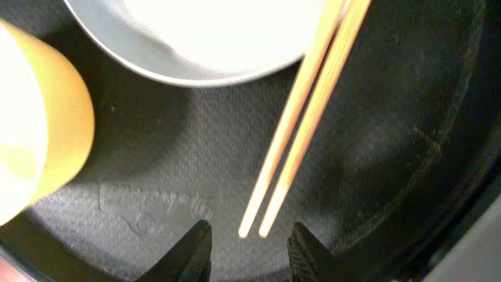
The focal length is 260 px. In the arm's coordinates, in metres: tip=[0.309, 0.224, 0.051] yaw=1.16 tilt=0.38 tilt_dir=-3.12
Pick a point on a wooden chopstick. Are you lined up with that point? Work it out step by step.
Wooden chopstick: pixel (280, 192)
Spot straight below the gripper: (264, 191)
Offset right in the picture ~ 0.009 m
Offset up in the picture ~ 0.001 m
Picture right, in the arm's axes = (cos(yaw), sin(yaw)) = (cos(1.16), sin(1.16)) = (0.399, 0.917)
Picture up, in the arm's axes = (-sin(yaw), cos(yaw)) = (-0.917, 0.399)
Move = offset right * picture right + offset up * picture up = 0.009 * (0.399, 0.917) + 0.001 * (-0.917, 0.399) = (0.003, 0.009) m
Target = tip + move = (0.309, 0.224) + (0.003, 0.009) = (0.312, 0.233) m
Distance to move = sqrt(0.003**2 + 0.009**2) = 0.009 m
Lined up (within 0.02 m)? 0.009 < 0.02, so yes
